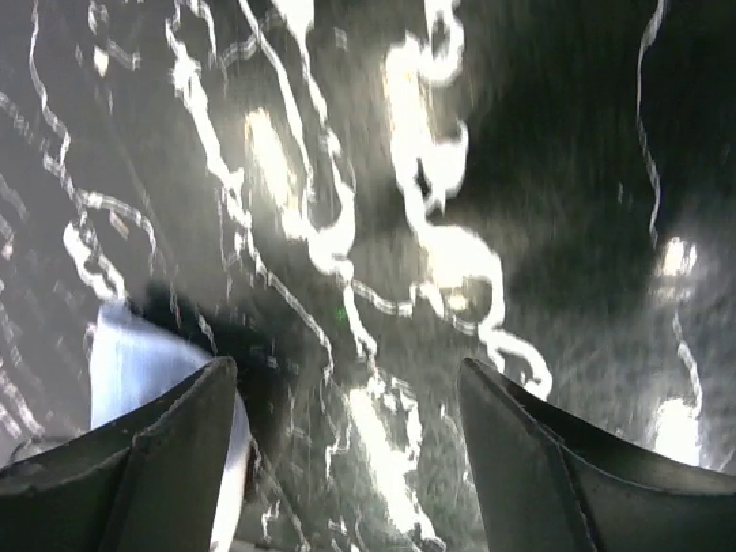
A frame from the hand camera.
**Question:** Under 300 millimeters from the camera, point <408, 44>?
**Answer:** Yes.

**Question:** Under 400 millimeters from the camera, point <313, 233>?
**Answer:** Yes.

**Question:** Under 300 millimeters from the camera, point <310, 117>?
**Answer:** Yes.

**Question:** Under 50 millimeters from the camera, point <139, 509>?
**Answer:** No.

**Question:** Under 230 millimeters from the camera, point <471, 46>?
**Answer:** Yes.

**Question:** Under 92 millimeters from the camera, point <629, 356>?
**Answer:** No.

